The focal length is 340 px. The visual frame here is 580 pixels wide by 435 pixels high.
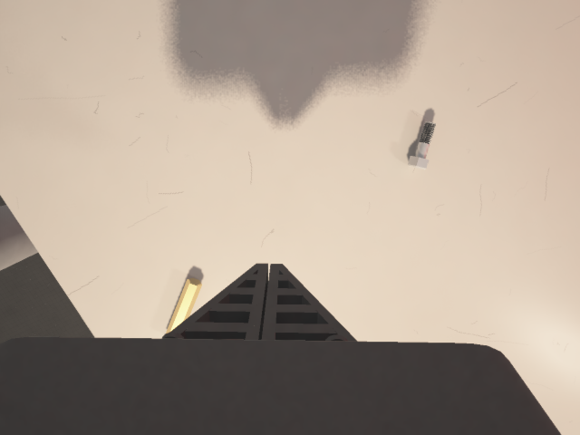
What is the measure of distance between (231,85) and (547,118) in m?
0.171

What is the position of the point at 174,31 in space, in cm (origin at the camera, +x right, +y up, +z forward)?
(-5.5, 8.9, 16.4)

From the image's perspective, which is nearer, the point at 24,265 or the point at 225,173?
the point at 225,173

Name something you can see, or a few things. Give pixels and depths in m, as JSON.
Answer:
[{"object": "bolt", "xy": [422, 148], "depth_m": 0.178}]

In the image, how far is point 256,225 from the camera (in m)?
0.187

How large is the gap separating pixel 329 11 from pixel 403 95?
5.6 cm

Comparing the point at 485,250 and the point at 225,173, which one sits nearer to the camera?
the point at 225,173

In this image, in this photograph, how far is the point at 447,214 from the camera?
0.195 meters

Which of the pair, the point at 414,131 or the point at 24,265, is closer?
the point at 414,131

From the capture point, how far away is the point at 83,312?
0.618 ft

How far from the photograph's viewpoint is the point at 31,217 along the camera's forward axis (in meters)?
0.176

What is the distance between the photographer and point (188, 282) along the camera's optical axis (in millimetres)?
184

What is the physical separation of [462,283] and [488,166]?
6.9 centimetres

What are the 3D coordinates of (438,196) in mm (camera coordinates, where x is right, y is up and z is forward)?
(83, 12, 192)

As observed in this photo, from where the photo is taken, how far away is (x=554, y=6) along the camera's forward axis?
0.177 m

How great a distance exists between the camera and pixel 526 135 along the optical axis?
0.621ft

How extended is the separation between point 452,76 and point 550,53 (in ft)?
0.177

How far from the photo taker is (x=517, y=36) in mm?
178
